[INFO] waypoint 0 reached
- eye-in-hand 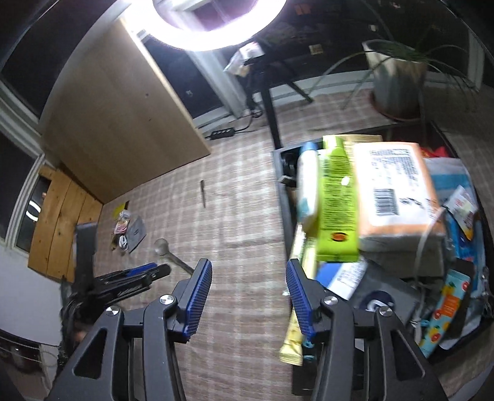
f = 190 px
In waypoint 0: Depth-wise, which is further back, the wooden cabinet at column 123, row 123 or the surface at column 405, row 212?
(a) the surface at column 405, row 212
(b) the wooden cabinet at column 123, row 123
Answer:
b
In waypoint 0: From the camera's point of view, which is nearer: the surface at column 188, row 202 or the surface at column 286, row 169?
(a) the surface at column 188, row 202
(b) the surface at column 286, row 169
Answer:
b
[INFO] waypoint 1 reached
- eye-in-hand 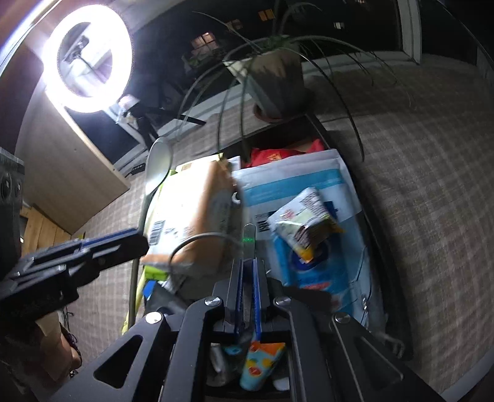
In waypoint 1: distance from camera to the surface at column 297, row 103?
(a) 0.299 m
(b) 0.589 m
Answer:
a
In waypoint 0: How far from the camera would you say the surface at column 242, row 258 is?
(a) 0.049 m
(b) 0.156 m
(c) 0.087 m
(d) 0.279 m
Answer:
d
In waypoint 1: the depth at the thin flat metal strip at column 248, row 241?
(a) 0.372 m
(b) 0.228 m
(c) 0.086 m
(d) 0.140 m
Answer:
d
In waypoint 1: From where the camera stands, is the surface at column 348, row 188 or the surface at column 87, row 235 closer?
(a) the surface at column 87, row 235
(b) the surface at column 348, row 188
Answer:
b
